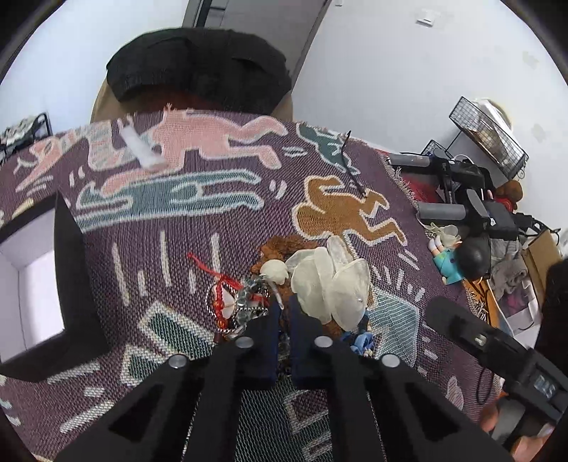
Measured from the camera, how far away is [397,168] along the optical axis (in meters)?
0.402

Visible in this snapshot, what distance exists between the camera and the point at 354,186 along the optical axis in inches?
12.53

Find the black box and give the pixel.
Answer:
[67, 284]

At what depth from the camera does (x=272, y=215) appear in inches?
9.01

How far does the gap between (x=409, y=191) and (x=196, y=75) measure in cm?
53.9

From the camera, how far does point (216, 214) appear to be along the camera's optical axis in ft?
0.681

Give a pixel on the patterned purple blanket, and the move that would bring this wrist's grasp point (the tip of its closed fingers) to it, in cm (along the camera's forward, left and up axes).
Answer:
(213, 220), offset (7.2, 6.8, 5.6)

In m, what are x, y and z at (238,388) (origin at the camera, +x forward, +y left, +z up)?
(0.061, 0.015, -0.049)

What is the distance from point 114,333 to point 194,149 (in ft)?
0.784

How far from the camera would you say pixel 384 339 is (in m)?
0.184

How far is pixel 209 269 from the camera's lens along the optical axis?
172mm

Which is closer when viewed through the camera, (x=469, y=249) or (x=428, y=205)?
(x=469, y=249)

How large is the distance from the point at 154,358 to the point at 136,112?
18.49 inches

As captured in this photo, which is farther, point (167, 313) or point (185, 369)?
point (167, 313)

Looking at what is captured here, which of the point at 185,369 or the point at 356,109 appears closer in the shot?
the point at 185,369

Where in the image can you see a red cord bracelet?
[222,288]

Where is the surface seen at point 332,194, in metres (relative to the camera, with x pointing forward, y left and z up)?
(0.284, -0.065, 0.066)

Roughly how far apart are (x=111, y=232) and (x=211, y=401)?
18.6 centimetres

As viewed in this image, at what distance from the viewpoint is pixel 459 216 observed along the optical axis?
28.7 cm

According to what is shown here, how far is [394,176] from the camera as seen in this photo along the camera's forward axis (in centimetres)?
40.2
